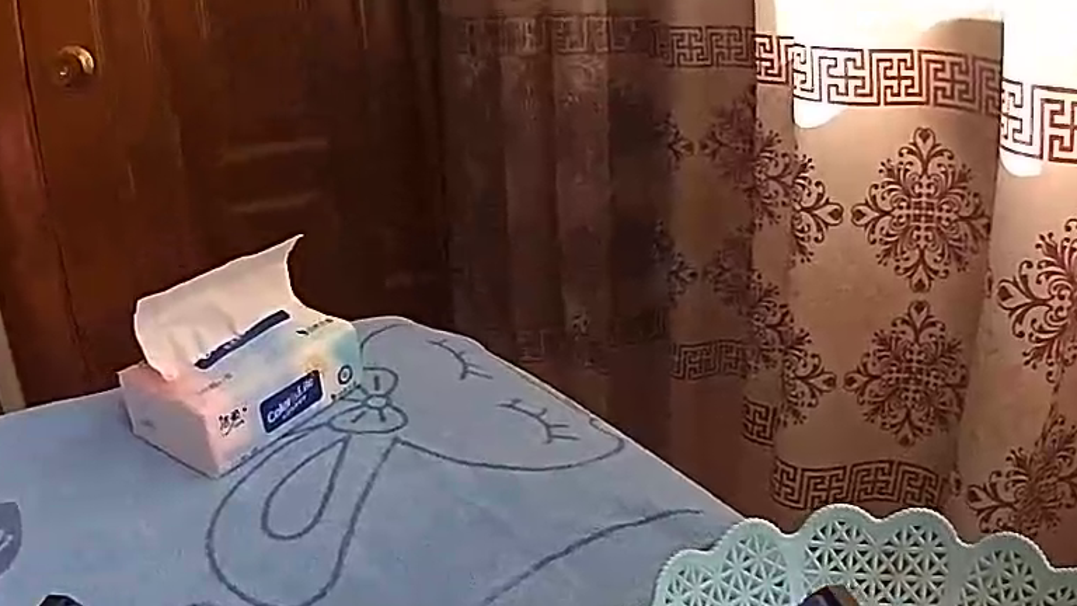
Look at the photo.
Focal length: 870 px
(1) When the tissue box at [240, 383] is dragged toward the photo's centre, which side of it trails, left or right?
Solution: left
(2) The tissue box at [240, 383] lands on which side, right or left, if the image is flipped top-to-bottom?
Solution: left
